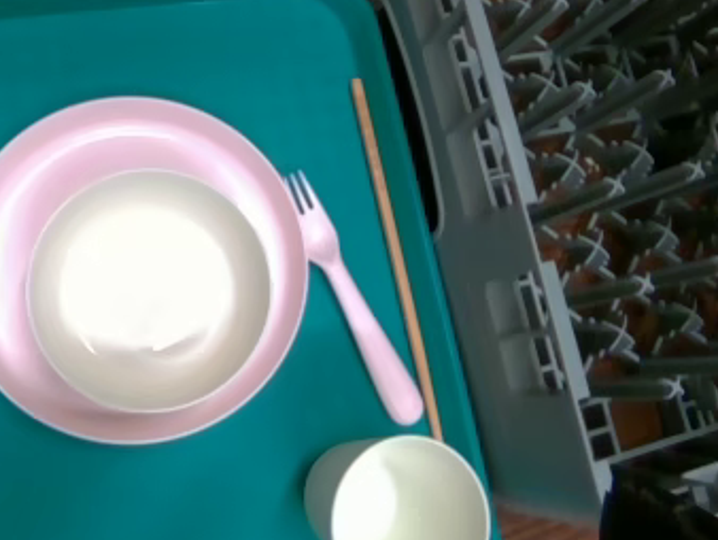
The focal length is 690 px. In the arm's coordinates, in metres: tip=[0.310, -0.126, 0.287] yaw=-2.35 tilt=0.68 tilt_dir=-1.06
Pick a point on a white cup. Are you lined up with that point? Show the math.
White cup: at (396, 500)
Where the gripper would land if lowered straight down: (155, 422)
Gap right in the picture ≈ 0.127 m
Gap up in the picture ≈ -0.040 m
Picture right, in the arm's axes = (cos(yaw), sin(yaw)) = (cos(-2.35), sin(-2.35)) = (-0.703, -0.711)
Picture up, in the arm's axes = (-sin(yaw), cos(yaw)) = (0.711, -0.703)
Move = gap right * picture right + gap up * picture up = 0.127 * (-0.703, -0.711) + (-0.040) * (0.711, -0.703) = (-0.118, -0.062) m
Target = tip + move = (0.310, -0.126) + (-0.118, -0.062) = (0.192, -0.188) m
Distance to move = sqrt((-0.118)^2 + (-0.062)^2) = 0.133 m
Lined up (within 0.02 m)? 0.133 >= 0.02, so no
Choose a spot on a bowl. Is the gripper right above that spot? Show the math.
Bowl: at (147, 275)
Where the gripper would land if lowered straight down: (155, 422)
Gap right in the picture ≈ -0.007 m
Gap up in the picture ≈ 0.078 m
Picture right, in the arm's axes = (cos(yaw), sin(yaw)) = (cos(-2.35), sin(-2.35)) = (-0.703, -0.711)
Picture up, in the arm's axes = (-sin(yaw), cos(yaw)) = (0.711, -0.703)
Move = gap right * picture right + gap up * picture up = -0.007 * (-0.703, -0.711) + 0.078 * (0.711, -0.703) = (0.060, -0.050) m
Target = tip + move = (0.310, -0.126) + (0.060, -0.050) = (0.370, -0.176) m
Distance to move = sqrt(0.060^2 + (-0.050)^2) = 0.078 m
Lined up (within 0.02 m)? 0.078 >= 0.02, so no
